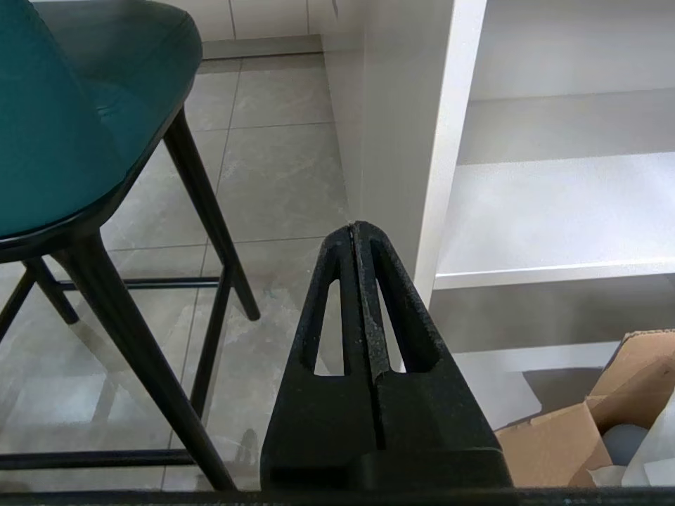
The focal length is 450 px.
Q: dist the cardboard box at column 568, row 429 to the surface at column 110, row 393? Reply in plain English.
A: In the real scene, the cardboard box at column 568, row 429 and the surface at column 110, row 393 are separated by 76.0 cm, point to point.
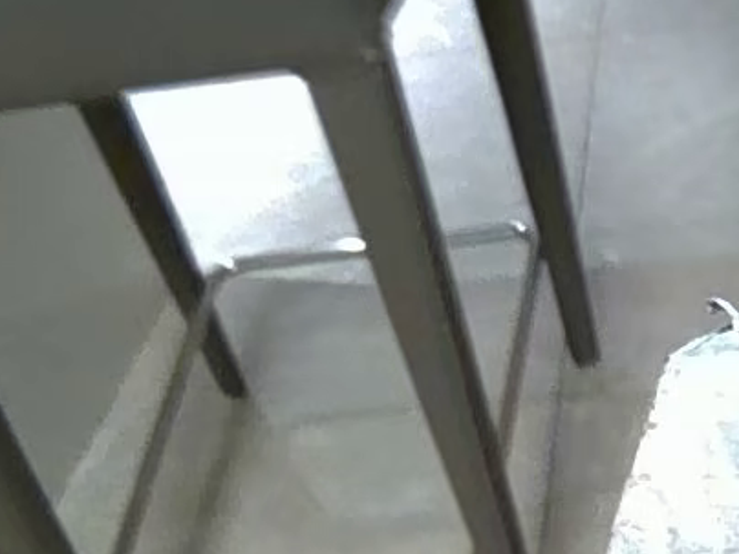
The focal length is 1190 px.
Q: dist the surface at column 145, row 531 to the surface at column 353, row 542? Reply in plain English.
A: In the real scene, the surface at column 145, row 531 and the surface at column 353, row 542 are separated by 21.9 cm, point to point.
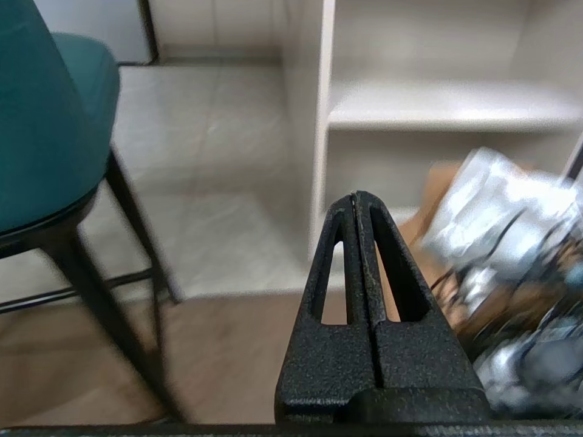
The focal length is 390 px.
Q: dist the surface at column 243, row 289 to the teal stool at column 6, row 108? Reply in plain English.
A: In the real scene, the surface at column 243, row 289 and the teal stool at column 6, row 108 are separated by 77.0 cm, point to point.
